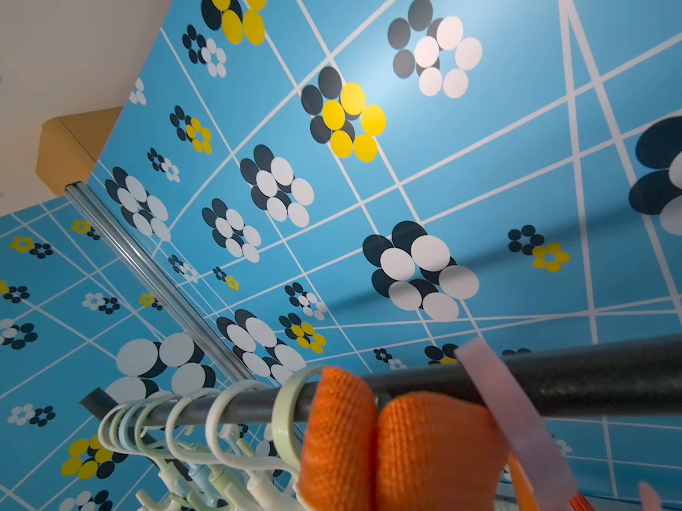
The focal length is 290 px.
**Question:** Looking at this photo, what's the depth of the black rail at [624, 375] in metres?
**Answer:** It's 0.067m away.

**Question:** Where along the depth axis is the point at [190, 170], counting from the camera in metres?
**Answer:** 0.529m from the camera.

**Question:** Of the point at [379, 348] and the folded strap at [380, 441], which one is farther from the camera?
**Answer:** The point at [379, 348] is further.

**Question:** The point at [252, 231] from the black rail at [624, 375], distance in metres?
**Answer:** ~0.523m

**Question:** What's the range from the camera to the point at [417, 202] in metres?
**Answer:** The camera is 0.356m from the point at [417, 202].

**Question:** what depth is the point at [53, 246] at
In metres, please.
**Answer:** The camera is 0.667m from the point at [53, 246].

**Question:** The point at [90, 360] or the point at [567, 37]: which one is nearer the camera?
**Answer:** Going with the point at [567, 37].

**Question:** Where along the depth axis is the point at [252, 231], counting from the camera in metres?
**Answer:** I'd say 0.532m.

